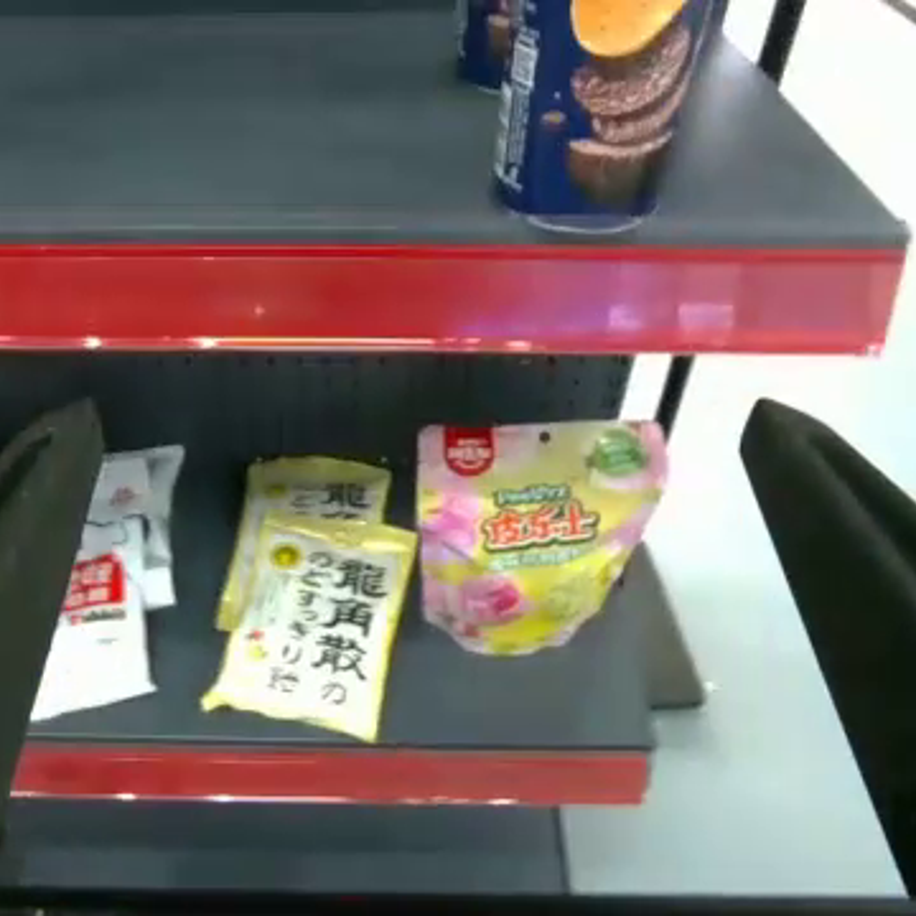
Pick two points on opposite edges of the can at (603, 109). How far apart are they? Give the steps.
Physical size ≈ 6.2 cm
Opposite edges: (501, 92), (674, 122)
Size in pixels = sqrt((674 - 501)^2 + (122 - 92)^2) = 176 px
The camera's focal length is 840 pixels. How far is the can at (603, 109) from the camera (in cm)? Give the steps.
Depth = focal length * physical size / size in pixels = 840 * 6.2 / 176 = 29.6 cm
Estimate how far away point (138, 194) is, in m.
0.346
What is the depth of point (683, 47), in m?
0.277
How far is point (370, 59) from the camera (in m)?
0.469
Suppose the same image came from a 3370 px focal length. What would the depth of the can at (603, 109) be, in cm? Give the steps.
Depth = focal length * physical size / size in pixels = 3370 * 6.2 / 176 = 118.7 cm
